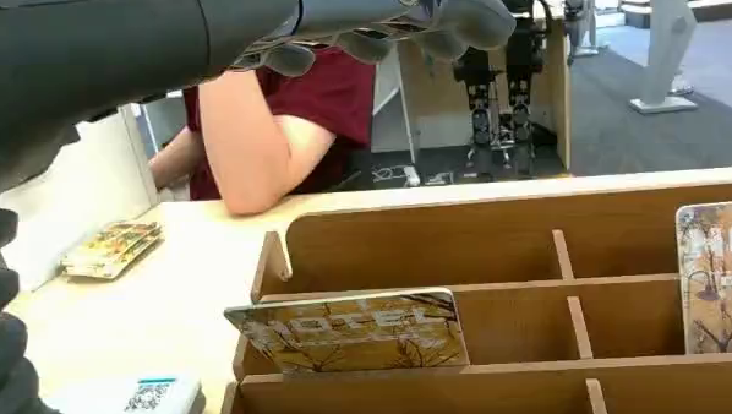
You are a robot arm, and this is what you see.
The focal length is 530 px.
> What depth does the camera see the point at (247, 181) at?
537 mm
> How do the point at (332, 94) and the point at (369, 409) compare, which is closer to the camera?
the point at (369, 409)
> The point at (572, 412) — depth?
134 mm
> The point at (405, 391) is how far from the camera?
137 mm
